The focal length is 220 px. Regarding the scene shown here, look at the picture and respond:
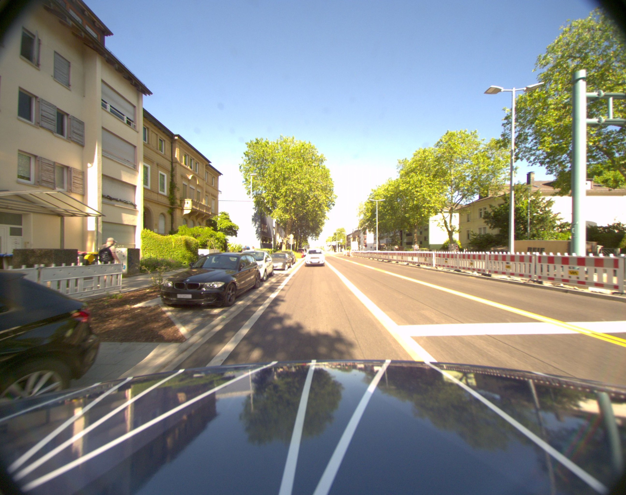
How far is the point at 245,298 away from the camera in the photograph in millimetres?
7359

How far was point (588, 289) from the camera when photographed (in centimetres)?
638

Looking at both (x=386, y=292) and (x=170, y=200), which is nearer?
(x=386, y=292)

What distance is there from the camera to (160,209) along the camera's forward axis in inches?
755

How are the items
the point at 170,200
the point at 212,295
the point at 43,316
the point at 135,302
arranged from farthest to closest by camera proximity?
1. the point at 170,200
2. the point at 135,302
3. the point at 212,295
4. the point at 43,316

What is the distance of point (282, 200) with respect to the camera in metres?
33.2

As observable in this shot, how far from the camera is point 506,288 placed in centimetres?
849

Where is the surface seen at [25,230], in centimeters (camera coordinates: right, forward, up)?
(-1346, 1025, 92)

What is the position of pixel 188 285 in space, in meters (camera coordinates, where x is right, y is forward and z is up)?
(-3.01, 5.24, -0.85)

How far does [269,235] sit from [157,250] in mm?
42866

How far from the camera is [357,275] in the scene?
13774 millimetres

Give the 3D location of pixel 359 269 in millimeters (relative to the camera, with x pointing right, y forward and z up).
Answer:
(3538, 17401, -1532)

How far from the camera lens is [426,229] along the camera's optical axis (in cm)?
6087

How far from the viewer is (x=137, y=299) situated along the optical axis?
6895 millimetres

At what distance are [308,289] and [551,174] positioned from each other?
23797mm

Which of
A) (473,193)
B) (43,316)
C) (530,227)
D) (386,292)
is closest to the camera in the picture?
(43,316)

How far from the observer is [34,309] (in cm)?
206

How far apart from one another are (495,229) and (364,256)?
21.8m

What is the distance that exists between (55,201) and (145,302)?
8.39 meters

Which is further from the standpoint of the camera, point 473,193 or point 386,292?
point 473,193

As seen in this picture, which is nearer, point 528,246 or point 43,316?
point 43,316

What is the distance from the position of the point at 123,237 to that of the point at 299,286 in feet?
43.0

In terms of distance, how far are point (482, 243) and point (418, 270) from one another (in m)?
24.9
